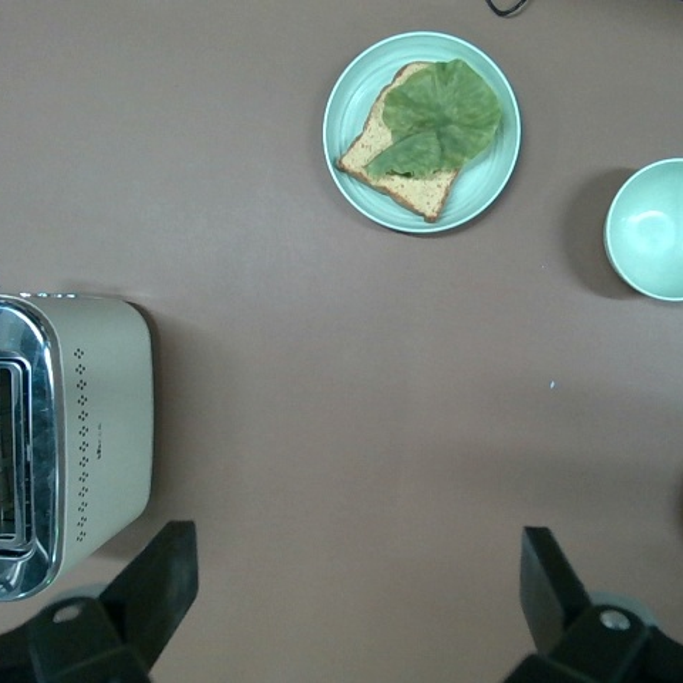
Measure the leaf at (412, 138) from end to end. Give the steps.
Physical size ~ 14.5 cm
Edge pixels: (368, 170), (487, 85)
Apparent size = sqrt((487 - 368)**2 + (170 - 85)**2) = 146 px
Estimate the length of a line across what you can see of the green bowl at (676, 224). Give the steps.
Physical size ~ 13.7 cm
Edge pixels: (676, 158), (676, 300)
Apparent size = 300 - 158 = 142 px
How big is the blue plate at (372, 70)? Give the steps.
Physical size ~ 20.0 cm
Edge pixels: (421, 32), (421, 232)
Apparent size = 232 - 32 = 200 px
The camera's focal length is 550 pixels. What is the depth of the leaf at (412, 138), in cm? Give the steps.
Depth = focal length * physical size / apparent size = 550 * 14.5 / 146 = 54.6 cm
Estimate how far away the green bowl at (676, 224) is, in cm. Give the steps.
Depth = focal length * physical size / apparent size = 550 * 13.7 / 142 = 53.1 cm
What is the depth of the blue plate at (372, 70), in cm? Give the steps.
Depth = focal length * physical size / apparent size = 550 * 20.0 / 200 = 55.0 cm
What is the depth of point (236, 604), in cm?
61.3
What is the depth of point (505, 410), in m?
0.588
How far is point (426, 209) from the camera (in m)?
0.555
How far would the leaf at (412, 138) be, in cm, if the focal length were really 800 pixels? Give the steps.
Depth = focal length * physical size / apparent size = 800 * 14.5 / 146 = 79.5 cm
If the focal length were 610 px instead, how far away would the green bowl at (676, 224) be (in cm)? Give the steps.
Depth = focal length * physical size / apparent size = 610 * 13.7 / 142 = 58.9 cm
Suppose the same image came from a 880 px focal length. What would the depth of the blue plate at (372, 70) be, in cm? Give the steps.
Depth = focal length * physical size / apparent size = 880 * 20.0 / 200 = 88.0 cm
